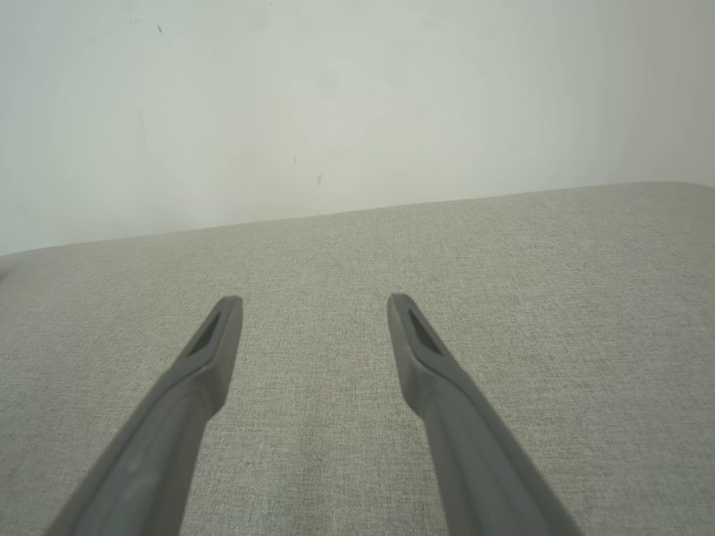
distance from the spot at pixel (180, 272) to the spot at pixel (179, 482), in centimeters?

About 31.4 cm.

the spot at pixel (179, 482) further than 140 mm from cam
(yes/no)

no

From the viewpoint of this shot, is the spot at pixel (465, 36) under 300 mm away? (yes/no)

no

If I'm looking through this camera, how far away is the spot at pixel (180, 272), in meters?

Close to 0.340 m.

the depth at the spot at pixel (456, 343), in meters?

About 0.222 m from the camera.

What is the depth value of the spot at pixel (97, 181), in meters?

It's roughly 0.615 m from the lens.

